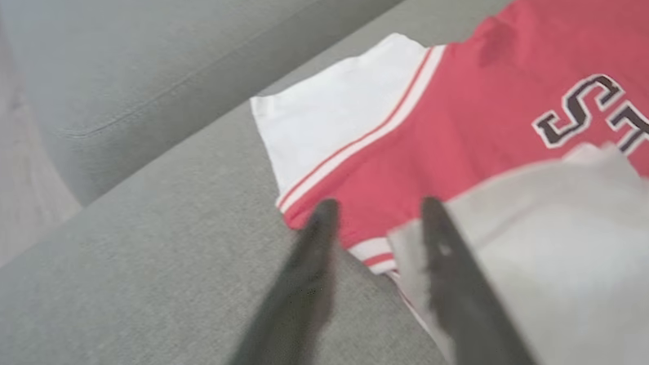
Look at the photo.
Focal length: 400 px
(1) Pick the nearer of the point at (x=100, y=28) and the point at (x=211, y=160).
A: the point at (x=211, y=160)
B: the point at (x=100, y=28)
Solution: A: the point at (x=211, y=160)
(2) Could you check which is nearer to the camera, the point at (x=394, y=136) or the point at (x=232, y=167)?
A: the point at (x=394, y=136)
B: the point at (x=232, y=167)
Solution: A: the point at (x=394, y=136)
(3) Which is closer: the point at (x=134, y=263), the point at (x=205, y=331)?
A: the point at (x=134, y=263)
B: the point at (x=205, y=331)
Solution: B: the point at (x=205, y=331)
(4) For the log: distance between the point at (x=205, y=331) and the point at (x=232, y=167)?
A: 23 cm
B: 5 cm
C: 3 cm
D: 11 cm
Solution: D: 11 cm
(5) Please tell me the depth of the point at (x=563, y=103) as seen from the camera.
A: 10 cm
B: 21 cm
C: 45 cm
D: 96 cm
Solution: B: 21 cm
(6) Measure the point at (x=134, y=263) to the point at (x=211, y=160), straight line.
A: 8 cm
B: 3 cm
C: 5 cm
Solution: A: 8 cm
